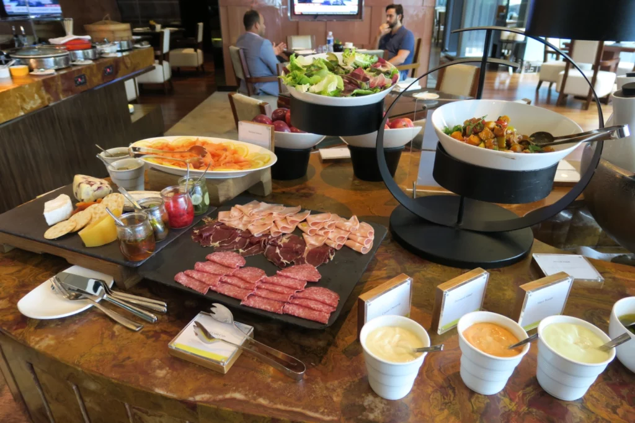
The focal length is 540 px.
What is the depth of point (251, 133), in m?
1.281
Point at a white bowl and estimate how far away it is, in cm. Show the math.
Position in the image: (518, 120)
Edges: (433, 125), (580, 142)
Size in pixels = sqrt((580 - 433)^2 + (142 - 125)^2) = 148 px
Physical size: about 27.4 cm
Depth = focal length * physical size / size in pixels = 540 * 27.4 / 148 = 100.0 cm
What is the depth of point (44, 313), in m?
0.843
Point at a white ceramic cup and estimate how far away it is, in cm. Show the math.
Position in the image: (389, 370)
Edges: (390, 399), (394, 316)
Size in pixels = sqrt((394 - 390)^2 + (399 - 316)^2) = 83 px
Physical size: about 11.0 cm
Depth = focal length * physical size / size in pixels = 540 * 11.0 / 83 = 71.6 cm
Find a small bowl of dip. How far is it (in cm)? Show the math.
Position in the image: (570, 355)
Edges: (566, 400), (573, 317)
Size in pixels = sqrt((573 - 566)^2 + (400 - 317)^2) = 83 px
Physical size: about 11.1 cm
Depth = focal length * physical size / size in pixels = 540 * 11.1 / 83 = 72.2 cm
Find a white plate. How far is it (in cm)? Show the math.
Position in the image: (210, 173)
Edges: (130, 144), (275, 162)
Size in pixels = sqrt((275 - 130)^2 + (162 - 144)^2) = 146 px
Physical size: about 30.9 cm
Depth = focal length * physical size / size in pixels = 540 * 30.9 / 146 = 114.3 cm
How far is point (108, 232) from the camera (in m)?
0.928
